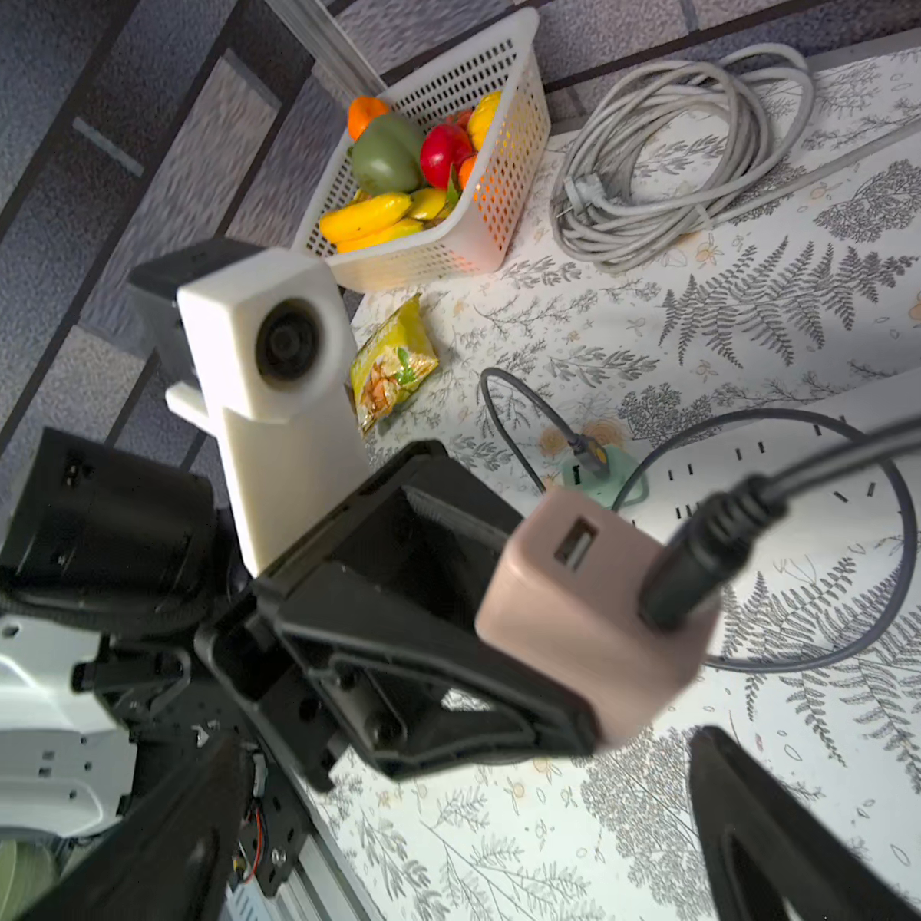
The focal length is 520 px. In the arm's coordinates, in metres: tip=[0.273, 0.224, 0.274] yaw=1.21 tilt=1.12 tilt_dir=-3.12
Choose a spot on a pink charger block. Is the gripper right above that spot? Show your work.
Pink charger block: at (558, 612)
Spot straight below the gripper: (539, 763)
Error right in the image ≈ 0.022 m
Error up in the image ≈ 0.022 m
Image right, in the arm's axes = (cos(yaw), sin(yaw)) = (cos(1.21), sin(1.21)) = (0.353, 0.936)
Image up, in the arm's axes = (-sin(yaw), cos(yaw)) = (-0.936, 0.353)
Move = error right × image right + error up × image up = 0.022 × (0.353, 0.936) + 0.022 × (-0.936, 0.353) = (-0.013, 0.028) m
Target = tip + move = (0.273, 0.224) + (-0.013, 0.028) = (0.260, 0.252) m
Distance to move = √((-0.013)² + 0.028²) = 0.031 m
Lined up (within 0.02 m)? 0.031 ≥ 0.02, so no
